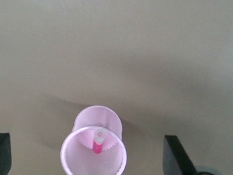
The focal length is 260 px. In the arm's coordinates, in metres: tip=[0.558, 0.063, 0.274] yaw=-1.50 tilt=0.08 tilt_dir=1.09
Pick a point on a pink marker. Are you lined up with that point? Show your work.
Pink marker: pixel (97, 142)
Where the gripper would land: (108, 80)
Gap right in the picture ≈ -0.020 m
Gap up in the picture ≈ -0.102 m
Picture right, in the arm's axes = (cos(yaw), sin(yaw)) = (cos(-1.50), sin(-1.50)) = (0.071, -0.997)
Picture up, in the arm's axes = (-sin(yaw), cos(yaw)) = (0.997, 0.071)
Move = gap right × picture right + gap up × picture up = -0.020 × (0.071, -0.997) + (-0.102) × (0.997, 0.071) = (-0.103, 0.013) m
New position = tip + move = (0.558, 0.063) + (-0.103, 0.013) = (0.455, 0.076) m
Distance to move = √((-0.103)² + 0.013²) = 0.104 m
Lined up (within 0.02 m)? 0.104 ≥ 0.02, so no
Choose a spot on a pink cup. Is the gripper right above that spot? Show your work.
Pink cup: pixel (94, 157)
Where the gripper would land: (108, 80)
Gap right in the picture ≈ -0.027 m
Gap up in the picture ≈ -0.125 m
Picture right, in the arm's axes = (cos(yaw), sin(yaw)) = (cos(-1.50), sin(-1.50)) = (0.071, -0.997)
Picture up, in the arm's axes = (-sin(yaw), cos(yaw)) = (0.997, 0.071)
Move = gap right × picture right + gap up × picture up = -0.027 × (0.071, -0.997) + (-0.125) × (0.997, 0.071) = (-0.127, 0.018) m
New position = tip + move = (0.558, 0.063) + (-0.127, 0.018) = (0.431, 0.081) m
Distance to move = √((-0.127)² + 0.018²) = 0.128 m
Lined up (within 0.02 m)? 0.128 ≥ 0.02, so no
